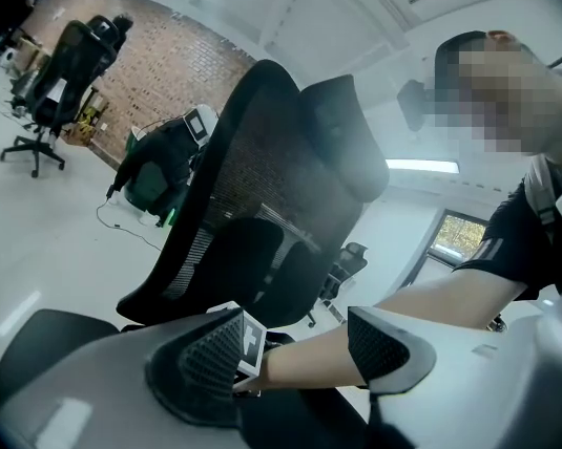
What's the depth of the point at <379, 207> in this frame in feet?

Maybe 9.4 ft.

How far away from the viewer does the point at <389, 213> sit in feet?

About 8.5 ft.

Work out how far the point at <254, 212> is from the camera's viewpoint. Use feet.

Estimated at 1.0 ft.

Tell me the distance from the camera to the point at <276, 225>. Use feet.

Around 1.1 ft.

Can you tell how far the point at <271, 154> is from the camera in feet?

0.9 ft.

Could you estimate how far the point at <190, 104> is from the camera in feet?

It's roughly 5.7 ft from the lens.

